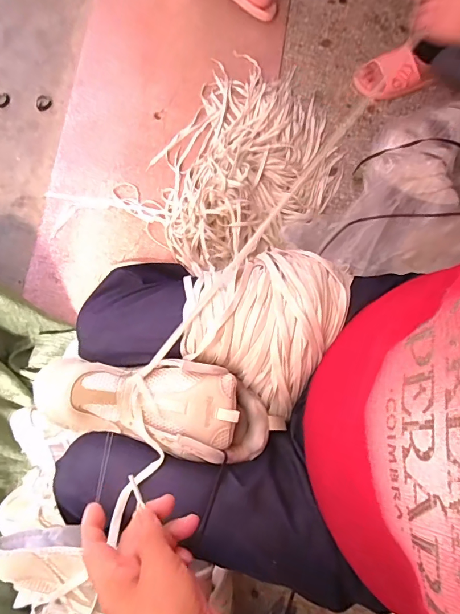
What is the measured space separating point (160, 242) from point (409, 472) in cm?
76.8

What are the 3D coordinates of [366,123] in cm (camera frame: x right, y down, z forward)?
(33.5, -45.2, 99.9)

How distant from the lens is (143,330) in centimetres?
42.5

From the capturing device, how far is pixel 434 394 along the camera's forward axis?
201 millimetres

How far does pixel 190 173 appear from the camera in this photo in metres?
0.92

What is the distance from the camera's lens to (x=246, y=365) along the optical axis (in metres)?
0.41

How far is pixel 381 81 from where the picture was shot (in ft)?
3.26

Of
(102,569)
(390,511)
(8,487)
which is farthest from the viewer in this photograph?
(8,487)

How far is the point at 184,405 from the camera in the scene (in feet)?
1.30

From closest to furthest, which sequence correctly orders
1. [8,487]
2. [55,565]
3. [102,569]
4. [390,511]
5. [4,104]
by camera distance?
[390,511]
[102,569]
[55,565]
[8,487]
[4,104]

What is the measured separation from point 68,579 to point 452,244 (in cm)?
87.9

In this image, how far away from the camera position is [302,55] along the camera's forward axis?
1028 millimetres

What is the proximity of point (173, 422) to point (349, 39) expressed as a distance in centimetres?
110.5

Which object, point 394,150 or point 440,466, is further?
point 394,150

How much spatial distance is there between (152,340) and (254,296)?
0.386 feet

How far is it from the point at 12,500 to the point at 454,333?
70.7 centimetres

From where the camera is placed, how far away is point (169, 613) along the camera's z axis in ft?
0.78

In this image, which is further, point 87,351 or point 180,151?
point 180,151

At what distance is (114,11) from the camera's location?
100.5 cm

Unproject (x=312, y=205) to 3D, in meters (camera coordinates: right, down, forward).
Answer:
(0.191, -0.235, 0.936)

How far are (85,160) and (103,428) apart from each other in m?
0.73

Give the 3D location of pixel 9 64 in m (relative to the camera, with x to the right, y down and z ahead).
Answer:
(-0.550, -0.602, 0.993)

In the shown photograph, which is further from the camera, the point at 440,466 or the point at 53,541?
the point at 53,541
